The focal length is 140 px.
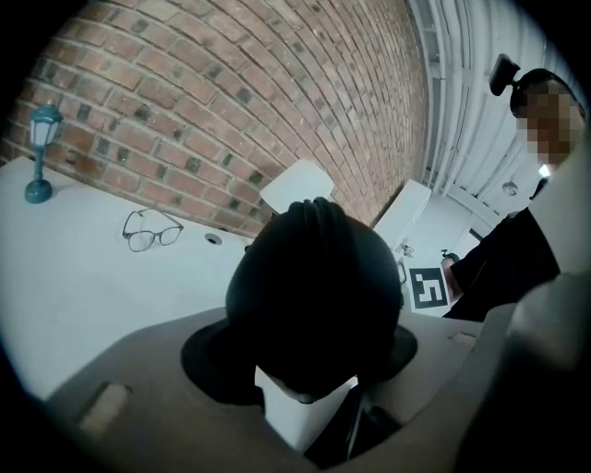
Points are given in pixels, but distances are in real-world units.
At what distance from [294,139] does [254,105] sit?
0.173 m

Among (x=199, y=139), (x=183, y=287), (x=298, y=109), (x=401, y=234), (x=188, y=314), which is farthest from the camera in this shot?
(x=401, y=234)

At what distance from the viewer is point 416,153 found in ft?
3.636

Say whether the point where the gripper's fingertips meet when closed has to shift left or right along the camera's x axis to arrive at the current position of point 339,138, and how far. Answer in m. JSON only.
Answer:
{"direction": "right", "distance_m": 0.173}

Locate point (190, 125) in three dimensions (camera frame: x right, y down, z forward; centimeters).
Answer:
(-26.9, -26.6, 24.7)

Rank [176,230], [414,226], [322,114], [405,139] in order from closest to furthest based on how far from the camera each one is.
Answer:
[176,230] → [322,114] → [405,139] → [414,226]

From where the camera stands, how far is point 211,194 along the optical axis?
15.31 inches

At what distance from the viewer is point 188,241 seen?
0.318m

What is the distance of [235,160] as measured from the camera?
0.374 m

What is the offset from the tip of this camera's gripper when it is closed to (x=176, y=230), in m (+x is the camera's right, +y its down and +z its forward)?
(-0.341, -0.055, 0.203)

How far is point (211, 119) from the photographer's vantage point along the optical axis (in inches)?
10.52

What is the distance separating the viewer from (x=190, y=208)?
372 millimetres

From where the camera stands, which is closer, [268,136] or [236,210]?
[268,136]

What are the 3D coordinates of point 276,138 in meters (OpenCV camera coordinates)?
(-0.069, -0.301, 0.400)

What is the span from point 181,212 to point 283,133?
1.352 ft

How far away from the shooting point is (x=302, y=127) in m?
0.422

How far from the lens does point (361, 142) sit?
2.021 ft

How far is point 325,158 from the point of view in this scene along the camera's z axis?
0.560 metres

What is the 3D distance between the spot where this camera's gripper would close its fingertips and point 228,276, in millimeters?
290

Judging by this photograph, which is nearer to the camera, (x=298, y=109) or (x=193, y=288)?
(x=193, y=288)

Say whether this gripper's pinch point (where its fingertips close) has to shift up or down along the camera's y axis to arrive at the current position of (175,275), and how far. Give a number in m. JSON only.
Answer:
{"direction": "down", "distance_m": 0.036}

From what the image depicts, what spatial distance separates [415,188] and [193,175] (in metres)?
1.720

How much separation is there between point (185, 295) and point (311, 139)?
1.954 ft

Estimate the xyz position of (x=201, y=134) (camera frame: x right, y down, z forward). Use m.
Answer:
(-0.250, -0.252, 0.277)

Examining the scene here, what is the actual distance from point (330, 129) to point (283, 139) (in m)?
0.213

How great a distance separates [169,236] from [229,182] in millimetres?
235

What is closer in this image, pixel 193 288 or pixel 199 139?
pixel 193 288
